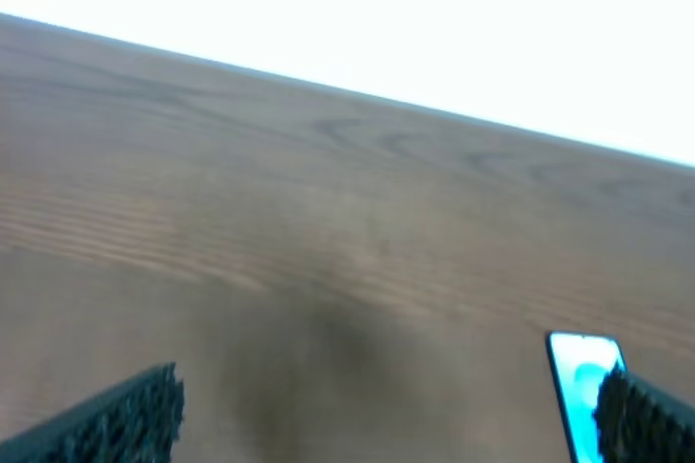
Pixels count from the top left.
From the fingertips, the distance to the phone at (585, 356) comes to 0.36 metres.
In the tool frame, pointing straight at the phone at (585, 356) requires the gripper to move down.
